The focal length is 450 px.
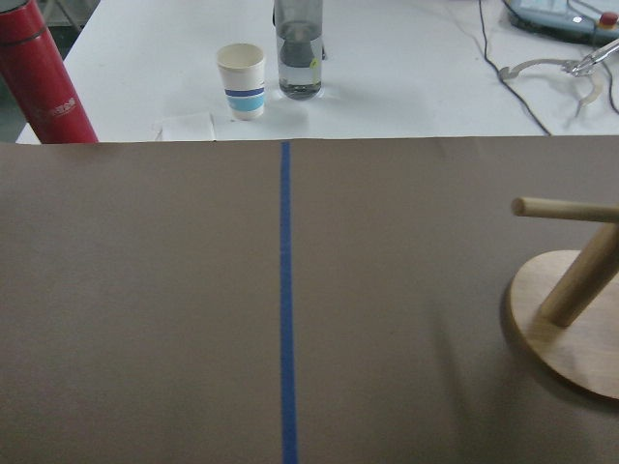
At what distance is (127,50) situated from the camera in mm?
804

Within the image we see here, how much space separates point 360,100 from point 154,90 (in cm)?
33.2

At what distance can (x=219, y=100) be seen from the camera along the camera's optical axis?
71.0 cm

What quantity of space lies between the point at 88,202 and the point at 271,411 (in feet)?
0.879

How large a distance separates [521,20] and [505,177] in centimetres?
58.9

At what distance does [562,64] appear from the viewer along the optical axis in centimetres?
75.8

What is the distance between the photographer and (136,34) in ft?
2.765

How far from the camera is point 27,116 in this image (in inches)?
20.84

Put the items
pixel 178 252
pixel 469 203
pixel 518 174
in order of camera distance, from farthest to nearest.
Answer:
pixel 518 174
pixel 469 203
pixel 178 252

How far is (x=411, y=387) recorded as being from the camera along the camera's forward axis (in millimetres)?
315

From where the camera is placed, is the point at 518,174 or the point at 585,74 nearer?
the point at 518,174

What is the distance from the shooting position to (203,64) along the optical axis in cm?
77.5

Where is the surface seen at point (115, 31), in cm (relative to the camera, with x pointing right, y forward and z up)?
(-36.7, 84.8, 38.4)

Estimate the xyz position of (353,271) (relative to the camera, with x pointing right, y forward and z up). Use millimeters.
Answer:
(37, 378, -31)

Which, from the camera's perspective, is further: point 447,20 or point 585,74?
point 447,20

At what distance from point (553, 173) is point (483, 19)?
0.588 meters

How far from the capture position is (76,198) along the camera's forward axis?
1.414 feet

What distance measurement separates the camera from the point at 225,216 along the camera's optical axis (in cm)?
41.7

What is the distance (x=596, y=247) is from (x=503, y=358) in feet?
0.338

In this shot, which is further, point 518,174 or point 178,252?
point 518,174

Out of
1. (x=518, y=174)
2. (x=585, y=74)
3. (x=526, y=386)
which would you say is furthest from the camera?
(x=585, y=74)

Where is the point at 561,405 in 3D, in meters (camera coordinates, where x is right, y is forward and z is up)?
(0.172, 0.306, -0.117)

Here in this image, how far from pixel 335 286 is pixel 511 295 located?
0.139 meters
